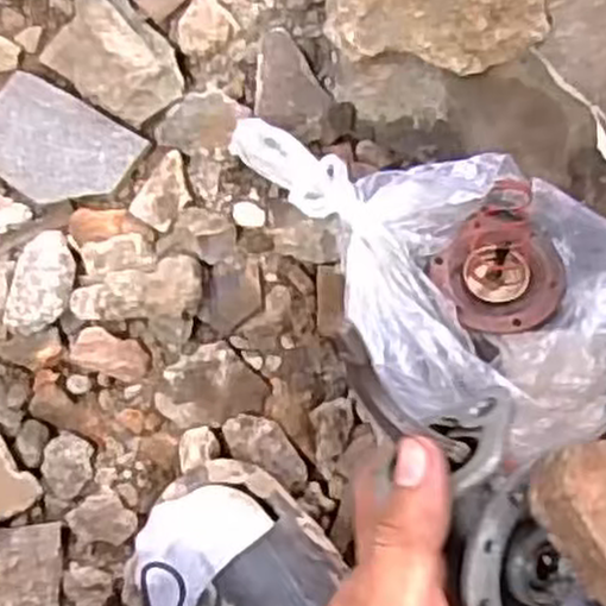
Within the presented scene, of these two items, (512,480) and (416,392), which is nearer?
(512,480)

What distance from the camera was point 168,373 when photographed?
572 mm

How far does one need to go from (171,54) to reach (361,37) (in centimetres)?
12.6

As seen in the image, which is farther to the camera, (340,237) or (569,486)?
(340,237)

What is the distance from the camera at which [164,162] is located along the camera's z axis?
588 millimetres

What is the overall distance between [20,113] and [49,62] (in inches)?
1.50

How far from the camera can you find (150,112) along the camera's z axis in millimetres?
596

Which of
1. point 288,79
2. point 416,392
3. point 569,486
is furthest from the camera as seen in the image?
point 288,79

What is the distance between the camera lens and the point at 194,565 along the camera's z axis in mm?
506

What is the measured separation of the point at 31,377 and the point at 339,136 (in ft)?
0.810

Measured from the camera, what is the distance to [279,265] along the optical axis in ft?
1.902

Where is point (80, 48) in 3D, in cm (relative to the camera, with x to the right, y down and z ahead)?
(-13.9, -15.9, 59.6)

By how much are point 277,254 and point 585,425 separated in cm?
21.3

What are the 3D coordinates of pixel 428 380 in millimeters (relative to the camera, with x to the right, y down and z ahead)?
(71, 44, 514)

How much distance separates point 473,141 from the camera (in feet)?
1.821

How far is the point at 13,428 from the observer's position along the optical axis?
0.583m

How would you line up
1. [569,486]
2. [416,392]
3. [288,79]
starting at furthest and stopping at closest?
[288,79] → [416,392] → [569,486]

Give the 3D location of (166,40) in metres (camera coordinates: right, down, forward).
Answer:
(-0.084, -0.164, 0.592)

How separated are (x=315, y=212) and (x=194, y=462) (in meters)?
0.165

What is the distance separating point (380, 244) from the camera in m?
0.525

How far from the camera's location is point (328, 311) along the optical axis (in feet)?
1.867

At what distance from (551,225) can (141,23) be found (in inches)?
11.13

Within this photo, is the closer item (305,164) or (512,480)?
(512,480)
